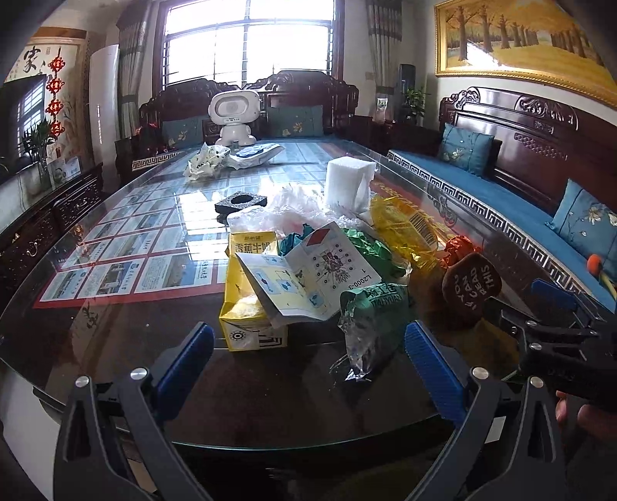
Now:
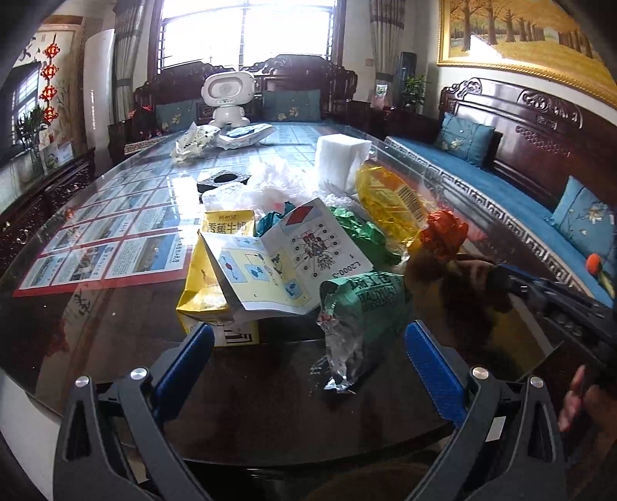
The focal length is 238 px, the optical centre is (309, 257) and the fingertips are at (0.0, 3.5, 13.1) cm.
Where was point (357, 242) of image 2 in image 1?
[367, 259]
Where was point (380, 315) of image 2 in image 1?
[388, 318]
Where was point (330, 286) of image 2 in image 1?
[349, 295]
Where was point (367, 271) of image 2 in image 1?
[377, 282]
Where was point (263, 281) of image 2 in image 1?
[292, 293]
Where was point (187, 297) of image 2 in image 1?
[228, 308]
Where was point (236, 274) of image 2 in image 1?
[271, 288]
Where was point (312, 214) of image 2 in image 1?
[329, 236]
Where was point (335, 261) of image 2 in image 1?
[350, 275]
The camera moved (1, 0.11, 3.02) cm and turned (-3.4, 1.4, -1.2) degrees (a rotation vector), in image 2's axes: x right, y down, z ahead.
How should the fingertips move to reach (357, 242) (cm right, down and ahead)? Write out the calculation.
In image 1: (367, 259)
Lens distortion: small
Corrected for the turn = (367, 259) rotated by (3.4, -1.4, 1.2) degrees = (361, 246)
Shift in x = 361 − 357 = 4 px, too small to triangulate
Depth ≈ 16.3 cm
Right of the camera = (x − centre x) × depth / focal length = (357 − 309) × 16.3 / 238 = 3.3 cm
Down from the camera = (y − centre y) × depth / focal length = (242 − 257) × 16.3 / 238 = -1.0 cm
Offset = (right, down, depth) − fingertips = (3.3, -1.0, 16.3) − (0.0, 3.5, 13.1) = (3.3, -4.5, 3.2) cm
Is that point where the fingertips would close? no
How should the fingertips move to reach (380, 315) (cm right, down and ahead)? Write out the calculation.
In image 1: (388, 318)
Lens distortion: too large to triangulate
Depth ≈ 11.7 cm
Right of the camera ≈ 3.7 cm
Down from the camera ≈ 3.0 cm
Offset = (right, down, depth) − fingertips = (3.7, 3.0, 11.7) − (0.0, 3.5, 13.1) = (3.7, -0.5, -1.4) cm
Is that point where the fingertips would close? maybe
